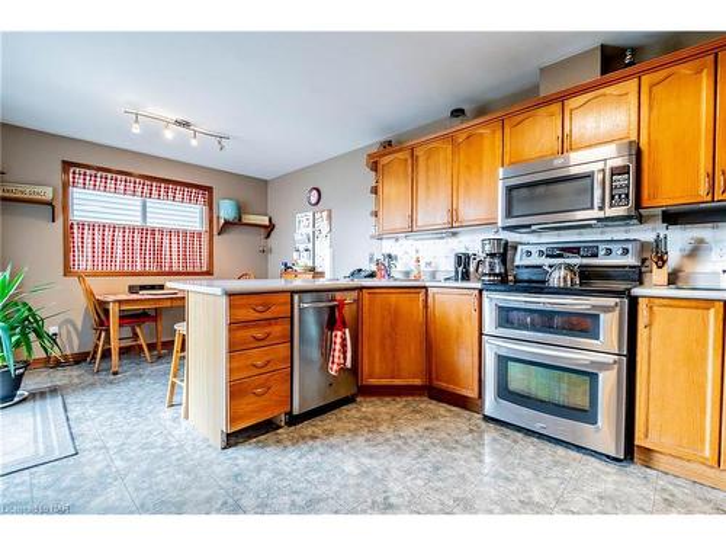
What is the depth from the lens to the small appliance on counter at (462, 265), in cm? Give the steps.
Edge pixels: (463, 252), (462, 281)
Actual size parallel to the image plane ≈ 25.2 cm
Apparent size = √((463 - 462)² + (281 - 252)²) = 29 px
Focal length ≈ 340 px
Depth = focal length · actual size / apparent size = 340 · 25.2 / 29 = 295.4 cm
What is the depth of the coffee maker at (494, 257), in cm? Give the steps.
Edge pixels: (494, 237), (493, 283)
Actual size parallel to the image plane ≈ 34.1 cm
Apparent size = √((494 - 493)² + (283 - 237)²) = 46 px
Depth = focal length · actual size / apparent size = 340 · 34.1 / 46 = 252.0 cm
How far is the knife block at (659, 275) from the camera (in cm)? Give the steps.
Edge pixels: (664, 265), (664, 286)
Actual size parallel to the image plane ≈ 11.8 cm
Apparent size = 286 - 265 = 21 px
Depth = focal length · actual size / apparent size = 340 · 11.8 / 21 = 191.0 cm
